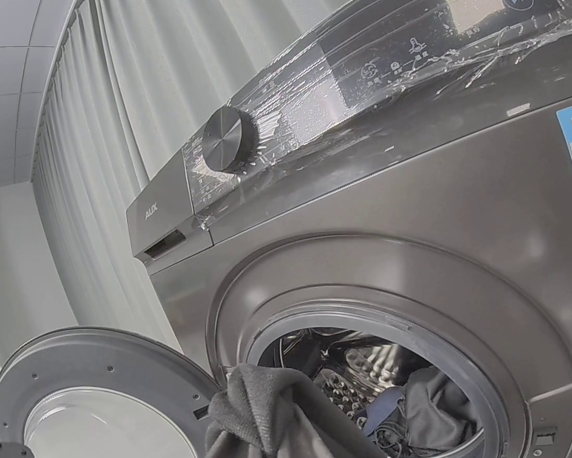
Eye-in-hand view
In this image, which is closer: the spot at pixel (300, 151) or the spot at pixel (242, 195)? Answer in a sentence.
The spot at pixel (300, 151) is closer to the camera.
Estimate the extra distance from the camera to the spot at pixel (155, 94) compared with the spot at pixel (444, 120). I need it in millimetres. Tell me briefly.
Looks like 917 mm.
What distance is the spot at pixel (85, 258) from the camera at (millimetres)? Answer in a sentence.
It's roughly 2112 mm from the lens.
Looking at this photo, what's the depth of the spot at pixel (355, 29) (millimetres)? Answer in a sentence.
I'd estimate 165 mm.
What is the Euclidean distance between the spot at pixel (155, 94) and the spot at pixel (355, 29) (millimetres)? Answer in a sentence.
It's about 1189 mm.
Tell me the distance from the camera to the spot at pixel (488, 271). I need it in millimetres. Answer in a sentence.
The spot at pixel (488, 271) sits about 157 mm away.
